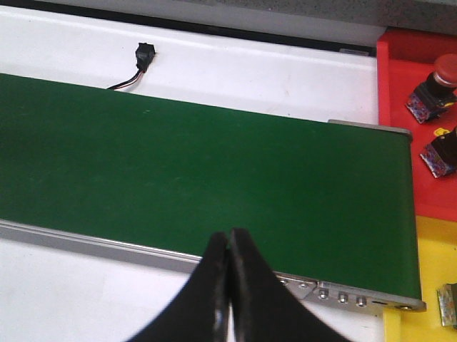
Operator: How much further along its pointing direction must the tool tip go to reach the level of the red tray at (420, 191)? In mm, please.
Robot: About 243 mm along the axis.
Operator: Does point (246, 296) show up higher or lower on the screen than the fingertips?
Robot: Point (246, 296) is lower in the image.
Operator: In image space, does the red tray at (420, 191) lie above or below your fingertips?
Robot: The red tray at (420, 191) appears above the fingertips in the picture.
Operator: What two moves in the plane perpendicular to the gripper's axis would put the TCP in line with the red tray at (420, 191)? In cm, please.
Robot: Shift 20.0 cm right and 8.8 cm down.
